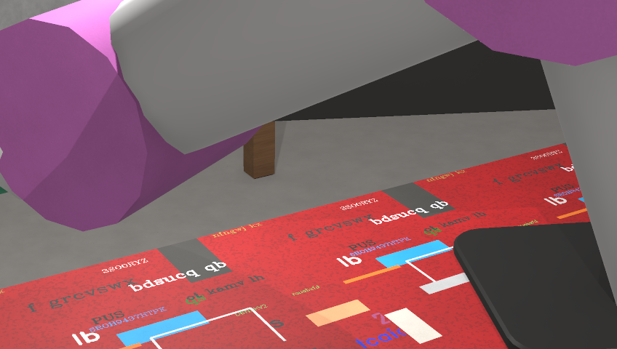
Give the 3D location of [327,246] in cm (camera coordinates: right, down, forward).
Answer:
(1.4, 5.3, 81.2)

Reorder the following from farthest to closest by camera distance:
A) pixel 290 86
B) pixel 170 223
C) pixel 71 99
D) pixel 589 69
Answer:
pixel 170 223 → pixel 71 99 → pixel 290 86 → pixel 589 69

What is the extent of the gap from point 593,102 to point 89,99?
0.254m

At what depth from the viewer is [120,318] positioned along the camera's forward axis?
718mm

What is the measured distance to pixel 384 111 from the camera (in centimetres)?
67.3

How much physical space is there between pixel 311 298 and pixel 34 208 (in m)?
0.257

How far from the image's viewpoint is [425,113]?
678mm

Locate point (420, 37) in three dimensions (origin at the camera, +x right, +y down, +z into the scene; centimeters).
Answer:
(3.8, -4.6, 36.7)

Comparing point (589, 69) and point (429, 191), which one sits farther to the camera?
point (429, 191)

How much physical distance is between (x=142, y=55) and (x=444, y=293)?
356mm

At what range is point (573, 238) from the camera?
0.809 m

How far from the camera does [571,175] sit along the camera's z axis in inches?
36.78

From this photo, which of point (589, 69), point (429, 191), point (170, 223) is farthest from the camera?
point (170, 223)

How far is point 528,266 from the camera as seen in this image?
76.9cm

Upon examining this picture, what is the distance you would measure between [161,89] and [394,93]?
0.235 metres

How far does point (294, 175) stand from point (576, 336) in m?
1.810

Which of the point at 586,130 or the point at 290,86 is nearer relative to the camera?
the point at 586,130

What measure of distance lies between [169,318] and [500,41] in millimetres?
462

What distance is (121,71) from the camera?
48.1cm

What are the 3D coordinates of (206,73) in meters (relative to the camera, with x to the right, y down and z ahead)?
(-0.041, -0.040, 0.439)

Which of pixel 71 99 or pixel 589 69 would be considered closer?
pixel 589 69

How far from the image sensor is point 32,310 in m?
0.725

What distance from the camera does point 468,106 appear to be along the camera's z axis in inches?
26.80
